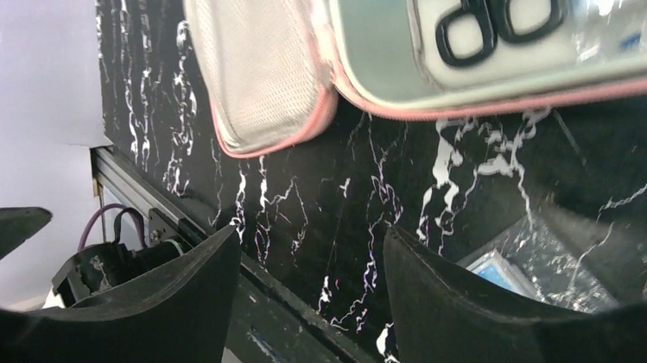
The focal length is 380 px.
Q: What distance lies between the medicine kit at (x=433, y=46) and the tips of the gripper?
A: roughly 13.9 centimeters
